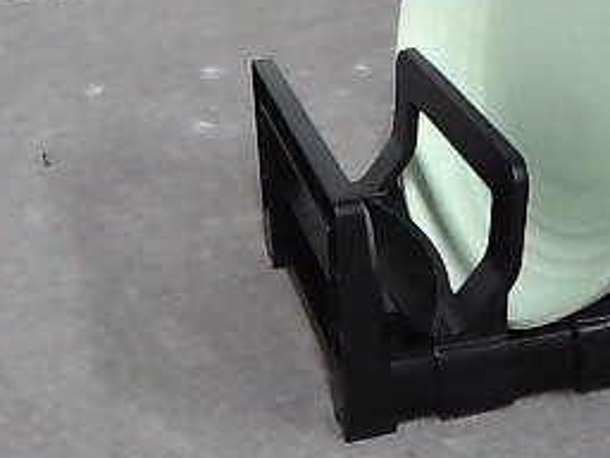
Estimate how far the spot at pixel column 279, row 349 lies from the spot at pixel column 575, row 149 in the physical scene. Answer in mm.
114 mm
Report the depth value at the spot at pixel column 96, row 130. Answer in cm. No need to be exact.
53 cm
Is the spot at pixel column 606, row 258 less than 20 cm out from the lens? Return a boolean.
False
